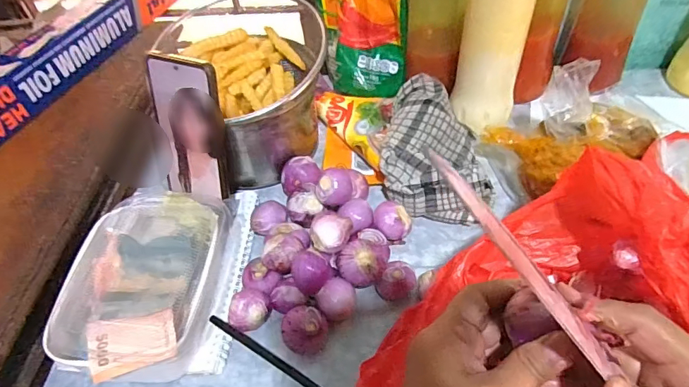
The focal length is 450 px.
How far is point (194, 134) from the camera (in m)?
0.43
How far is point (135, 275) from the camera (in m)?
0.38
